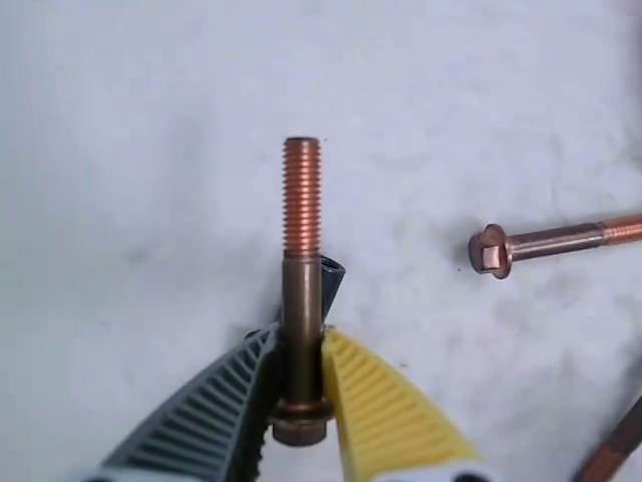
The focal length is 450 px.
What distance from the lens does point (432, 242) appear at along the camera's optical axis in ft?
0.567

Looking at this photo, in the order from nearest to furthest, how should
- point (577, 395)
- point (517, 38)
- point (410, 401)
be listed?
1. point (410, 401)
2. point (517, 38)
3. point (577, 395)

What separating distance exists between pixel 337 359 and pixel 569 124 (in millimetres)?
122

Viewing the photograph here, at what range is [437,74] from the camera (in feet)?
0.522

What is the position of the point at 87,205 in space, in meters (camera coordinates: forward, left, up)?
(0.173, 0.089, 0.014)

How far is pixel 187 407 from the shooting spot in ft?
0.296

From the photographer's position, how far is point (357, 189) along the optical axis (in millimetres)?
169

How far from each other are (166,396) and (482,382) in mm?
131

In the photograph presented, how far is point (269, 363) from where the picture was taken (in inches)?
4.27

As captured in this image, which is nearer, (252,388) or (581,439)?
(252,388)

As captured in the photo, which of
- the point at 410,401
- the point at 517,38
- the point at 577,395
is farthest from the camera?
the point at 577,395

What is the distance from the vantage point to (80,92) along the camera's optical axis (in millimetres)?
164

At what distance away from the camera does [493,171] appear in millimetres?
166

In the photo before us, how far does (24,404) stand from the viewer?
0.638 feet

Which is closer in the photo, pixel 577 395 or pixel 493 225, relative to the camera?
pixel 493 225

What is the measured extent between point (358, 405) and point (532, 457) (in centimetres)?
14.1

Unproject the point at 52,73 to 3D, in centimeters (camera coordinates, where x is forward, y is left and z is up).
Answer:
(16.3, 9.7, 6.0)

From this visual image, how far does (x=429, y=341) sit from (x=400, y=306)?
19 mm

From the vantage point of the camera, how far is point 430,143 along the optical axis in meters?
0.164

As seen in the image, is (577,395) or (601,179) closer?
(601,179)

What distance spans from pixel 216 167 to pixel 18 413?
140 millimetres

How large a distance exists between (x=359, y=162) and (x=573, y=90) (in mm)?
78

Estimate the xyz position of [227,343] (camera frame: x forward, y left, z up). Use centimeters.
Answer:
(18.5, 3.9, -4.1)
